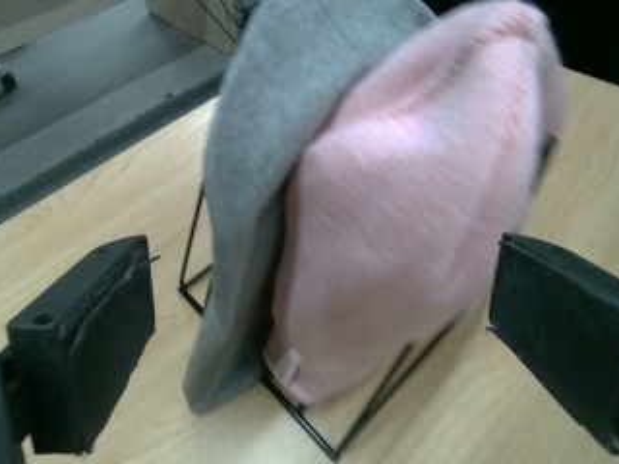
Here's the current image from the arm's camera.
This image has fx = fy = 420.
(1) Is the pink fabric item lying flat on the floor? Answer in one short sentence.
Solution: No, the pink fabric item is not lying flat on the floor.
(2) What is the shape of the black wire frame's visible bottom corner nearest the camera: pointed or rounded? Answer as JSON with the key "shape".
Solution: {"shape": "pointed"}
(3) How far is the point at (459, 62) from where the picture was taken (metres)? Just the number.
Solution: 0.14
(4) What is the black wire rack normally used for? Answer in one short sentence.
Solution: It is normally used for holding or hanging things.
